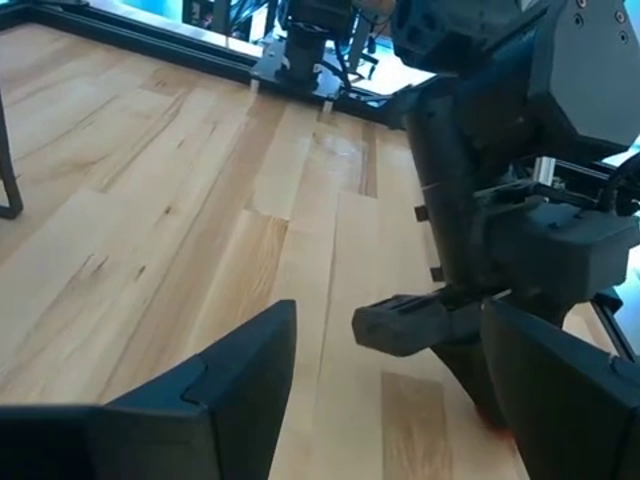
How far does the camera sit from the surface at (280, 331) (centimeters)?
8.7
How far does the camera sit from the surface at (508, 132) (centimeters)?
19.4
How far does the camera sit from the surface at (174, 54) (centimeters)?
64.7
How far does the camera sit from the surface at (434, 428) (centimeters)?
28.3
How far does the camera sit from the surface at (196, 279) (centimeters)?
33.7
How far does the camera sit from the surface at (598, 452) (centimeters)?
6.0
